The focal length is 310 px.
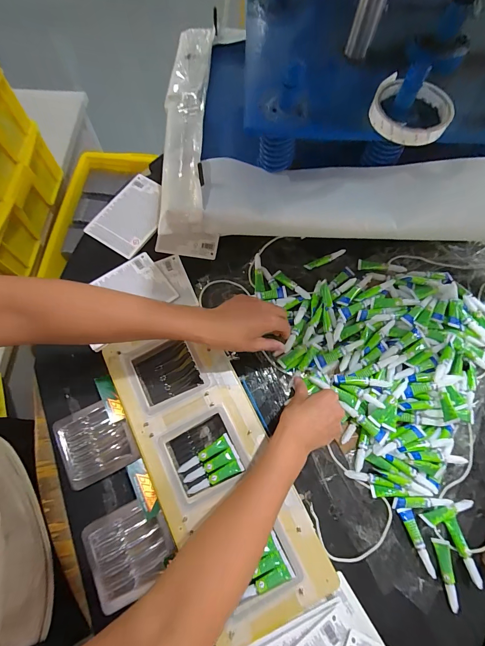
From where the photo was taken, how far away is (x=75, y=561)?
40.7 cm

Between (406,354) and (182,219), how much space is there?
390 millimetres

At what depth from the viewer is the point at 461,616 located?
39.8 cm

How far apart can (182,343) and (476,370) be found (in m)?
0.472

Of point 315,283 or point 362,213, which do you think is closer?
point 362,213

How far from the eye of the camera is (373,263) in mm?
567

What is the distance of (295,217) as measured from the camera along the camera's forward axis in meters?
0.422

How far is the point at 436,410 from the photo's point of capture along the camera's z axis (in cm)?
46.4

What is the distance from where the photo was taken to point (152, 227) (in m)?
0.579

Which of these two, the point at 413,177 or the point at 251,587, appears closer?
the point at 251,587

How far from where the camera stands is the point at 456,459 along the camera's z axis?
0.441 m

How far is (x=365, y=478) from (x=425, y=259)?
402mm

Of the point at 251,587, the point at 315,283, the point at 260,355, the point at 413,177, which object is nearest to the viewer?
the point at 251,587

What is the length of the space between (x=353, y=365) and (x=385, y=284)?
15.4 centimetres

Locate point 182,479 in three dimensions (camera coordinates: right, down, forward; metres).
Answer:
(-0.084, 0.217, 0.415)

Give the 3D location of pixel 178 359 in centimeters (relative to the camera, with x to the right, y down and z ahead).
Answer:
(-10.0, 5.7, 47.4)

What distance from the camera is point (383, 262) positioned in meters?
0.568

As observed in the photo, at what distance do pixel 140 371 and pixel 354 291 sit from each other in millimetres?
372

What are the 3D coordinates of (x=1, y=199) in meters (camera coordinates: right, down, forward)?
(-0.518, -0.265, 0.649)

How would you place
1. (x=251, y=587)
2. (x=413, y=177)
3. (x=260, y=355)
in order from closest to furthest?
(x=251, y=587)
(x=413, y=177)
(x=260, y=355)

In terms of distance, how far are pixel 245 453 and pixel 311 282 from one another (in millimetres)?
313

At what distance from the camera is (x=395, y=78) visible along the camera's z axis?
0.385m

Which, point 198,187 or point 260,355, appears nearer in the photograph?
point 198,187
